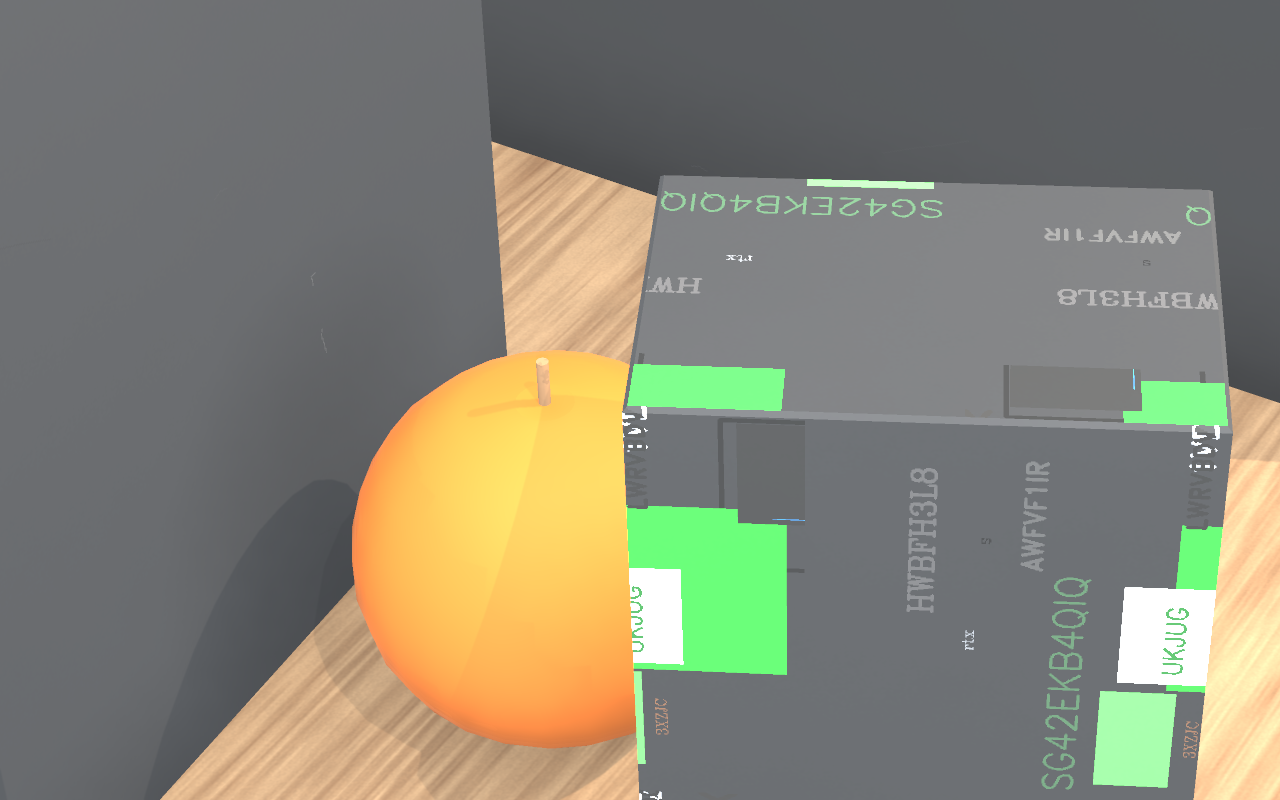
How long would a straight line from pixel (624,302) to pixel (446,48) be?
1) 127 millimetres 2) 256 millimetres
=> 1
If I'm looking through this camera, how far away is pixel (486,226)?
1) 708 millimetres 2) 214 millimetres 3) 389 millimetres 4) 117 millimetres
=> 1
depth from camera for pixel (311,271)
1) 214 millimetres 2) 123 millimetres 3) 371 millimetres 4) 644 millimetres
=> 4
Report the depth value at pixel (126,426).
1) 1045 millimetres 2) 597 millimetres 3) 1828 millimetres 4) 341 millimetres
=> 2
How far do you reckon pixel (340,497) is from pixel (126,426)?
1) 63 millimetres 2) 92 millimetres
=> 2
